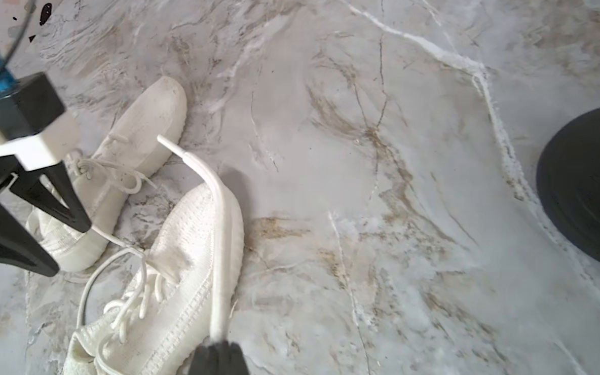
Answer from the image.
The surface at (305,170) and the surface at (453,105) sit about 0.13 meters from each other.
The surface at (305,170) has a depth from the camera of 0.34 meters.
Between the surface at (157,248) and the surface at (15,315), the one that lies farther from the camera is the surface at (15,315).
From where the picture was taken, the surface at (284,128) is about 0.36 meters away.
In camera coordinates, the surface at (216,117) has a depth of 0.38 meters.
